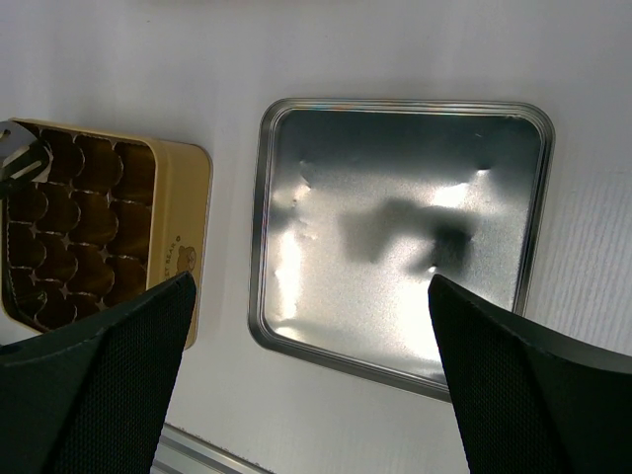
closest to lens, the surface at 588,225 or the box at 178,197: surface at 588,225
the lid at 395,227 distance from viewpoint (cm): 25.7
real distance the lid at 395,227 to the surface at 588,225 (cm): 10.8
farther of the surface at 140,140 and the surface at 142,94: surface at 142,94
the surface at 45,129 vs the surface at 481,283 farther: surface at 45,129
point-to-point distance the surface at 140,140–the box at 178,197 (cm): 4.6
